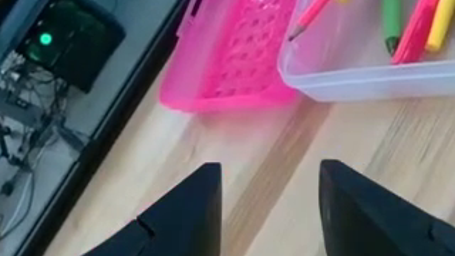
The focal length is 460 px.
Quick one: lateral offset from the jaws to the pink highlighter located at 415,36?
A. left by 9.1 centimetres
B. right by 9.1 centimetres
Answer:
B. right by 9.1 centimetres
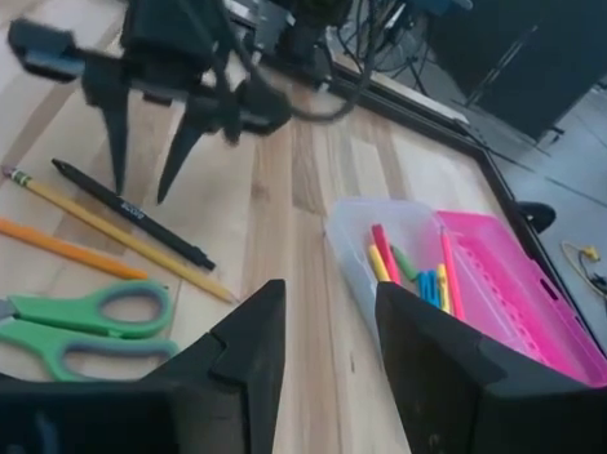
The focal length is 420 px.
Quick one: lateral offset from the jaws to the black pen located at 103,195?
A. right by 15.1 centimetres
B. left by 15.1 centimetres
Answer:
B. left by 15.1 centimetres
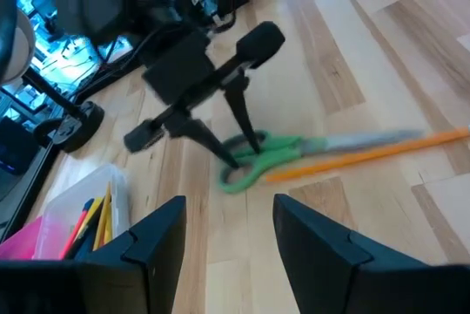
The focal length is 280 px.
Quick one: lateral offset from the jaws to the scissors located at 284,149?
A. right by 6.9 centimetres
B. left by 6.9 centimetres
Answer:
A. right by 6.9 centimetres
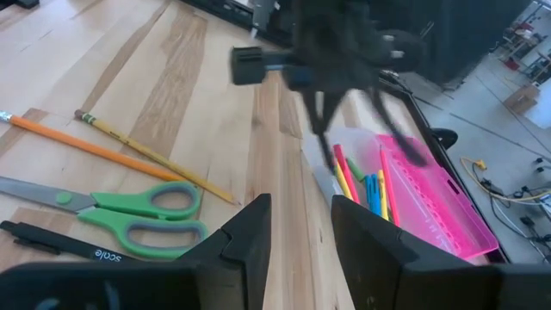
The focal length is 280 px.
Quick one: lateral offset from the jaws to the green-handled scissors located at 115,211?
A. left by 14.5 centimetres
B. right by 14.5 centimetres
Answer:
A. left by 14.5 centimetres
